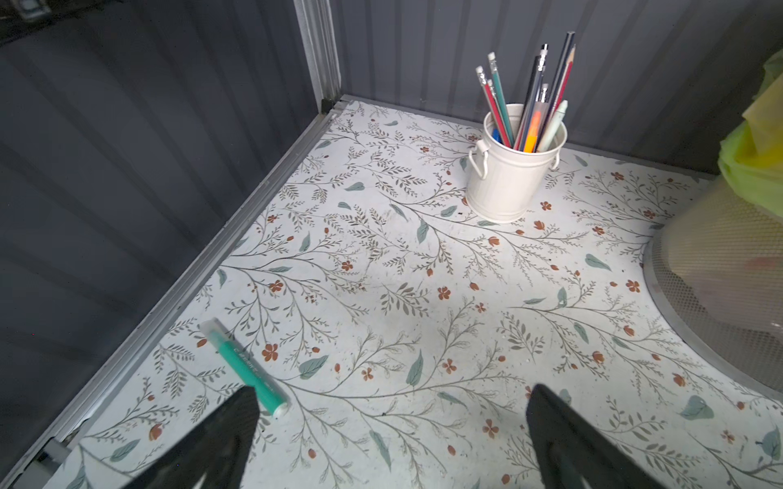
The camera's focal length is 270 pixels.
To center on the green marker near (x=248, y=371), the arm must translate left.
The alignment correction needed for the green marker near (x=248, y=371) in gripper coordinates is 14.6 centimetres to the left and 14.7 centimetres down.
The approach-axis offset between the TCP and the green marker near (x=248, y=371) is 13.3 centimetres.
